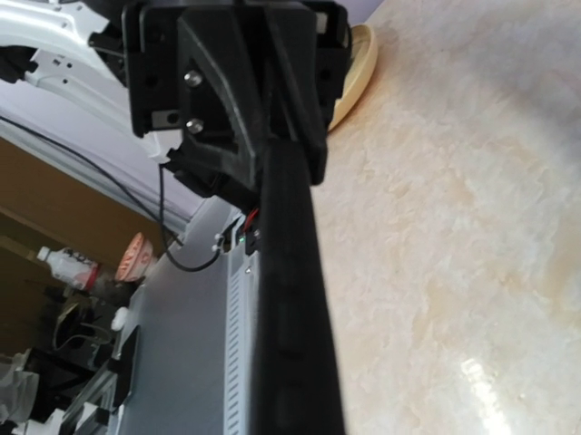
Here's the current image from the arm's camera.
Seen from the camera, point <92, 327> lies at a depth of 329.6 cm.
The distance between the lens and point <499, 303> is 25.8 cm.
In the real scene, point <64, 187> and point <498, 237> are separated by 162.1 cm, point to point.
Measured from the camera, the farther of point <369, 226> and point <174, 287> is point <174, 287>.
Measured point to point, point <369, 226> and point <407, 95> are 15.4 cm apart.
